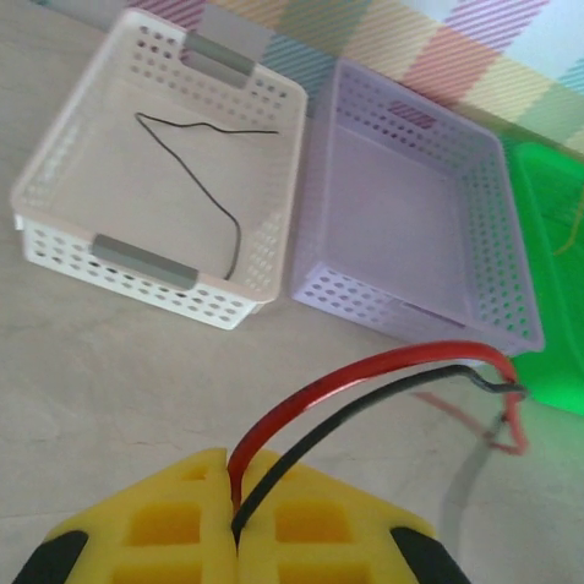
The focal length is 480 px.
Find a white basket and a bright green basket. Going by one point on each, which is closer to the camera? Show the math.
White basket: at (110, 213), depth ~ 45.2 cm
Bright green basket: at (573, 208), depth ~ 70.1 cm
Comparison: 45.2 < 70.1
Answer: white basket
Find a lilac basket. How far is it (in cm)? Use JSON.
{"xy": [409, 251], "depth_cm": 58.5}
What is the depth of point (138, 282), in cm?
39.1
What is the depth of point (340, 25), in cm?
56.6
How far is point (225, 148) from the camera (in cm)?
55.2
